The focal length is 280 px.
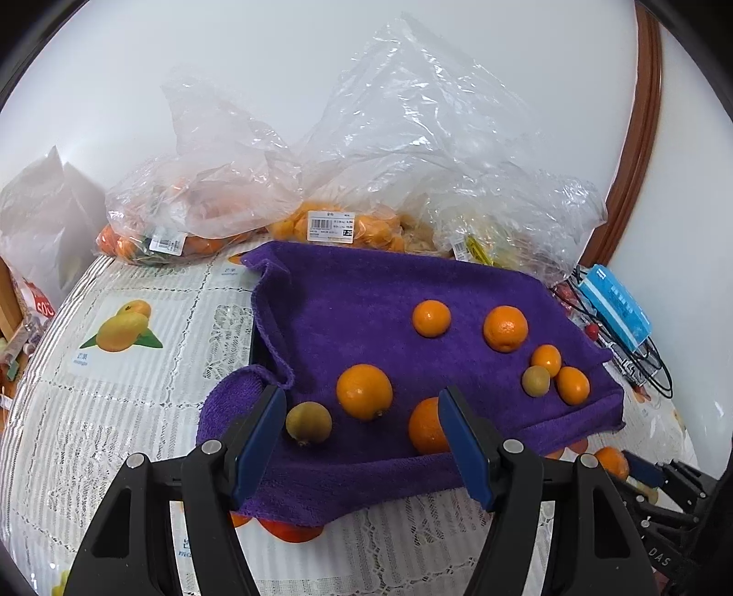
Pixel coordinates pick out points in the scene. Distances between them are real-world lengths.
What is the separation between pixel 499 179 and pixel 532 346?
184 millimetres

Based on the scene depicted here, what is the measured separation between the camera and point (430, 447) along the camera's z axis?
142 millimetres

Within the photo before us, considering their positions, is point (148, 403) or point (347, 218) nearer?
point (148, 403)

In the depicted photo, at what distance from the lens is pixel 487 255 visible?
31.9 cm

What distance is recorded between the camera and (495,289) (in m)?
0.320

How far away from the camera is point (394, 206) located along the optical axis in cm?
31.8

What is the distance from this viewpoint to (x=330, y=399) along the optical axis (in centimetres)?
17.9

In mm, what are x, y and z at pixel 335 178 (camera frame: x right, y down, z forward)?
(-28, -144, 264)

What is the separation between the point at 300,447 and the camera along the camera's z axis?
14.7 centimetres

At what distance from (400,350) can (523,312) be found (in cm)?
19.5

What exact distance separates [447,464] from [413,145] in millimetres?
191

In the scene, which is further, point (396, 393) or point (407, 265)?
point (407, 265)

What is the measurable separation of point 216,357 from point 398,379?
0.135 metres

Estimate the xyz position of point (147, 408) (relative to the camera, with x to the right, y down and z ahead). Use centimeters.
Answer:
(-14.2, 6.0, 13.9)

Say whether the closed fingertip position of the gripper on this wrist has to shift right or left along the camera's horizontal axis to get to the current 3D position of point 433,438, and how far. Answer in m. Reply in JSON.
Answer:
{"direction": "right", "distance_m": 0.040}

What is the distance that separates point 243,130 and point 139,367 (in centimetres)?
20.0

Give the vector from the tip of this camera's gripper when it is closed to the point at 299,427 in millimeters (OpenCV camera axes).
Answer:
(-33, 24, 10)

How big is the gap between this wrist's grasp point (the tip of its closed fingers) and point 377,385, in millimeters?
33

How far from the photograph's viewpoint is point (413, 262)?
11.25 inches

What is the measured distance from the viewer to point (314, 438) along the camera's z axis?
0.466 feet

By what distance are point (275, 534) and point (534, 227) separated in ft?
1.246

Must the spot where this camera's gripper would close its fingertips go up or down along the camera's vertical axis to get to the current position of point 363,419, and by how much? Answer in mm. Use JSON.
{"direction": "down", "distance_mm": 26}

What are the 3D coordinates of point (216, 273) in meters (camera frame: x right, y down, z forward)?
(-0.146, -0.045, 0.253)

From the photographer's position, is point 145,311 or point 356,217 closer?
point 145,311

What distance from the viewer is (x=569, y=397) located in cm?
20.3

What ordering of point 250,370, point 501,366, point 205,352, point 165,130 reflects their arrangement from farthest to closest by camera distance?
point 165,130
point 501,366
point 205,352
point 250,370

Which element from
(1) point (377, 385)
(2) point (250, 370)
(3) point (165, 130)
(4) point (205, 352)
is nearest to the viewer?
(2) point (250, 370)
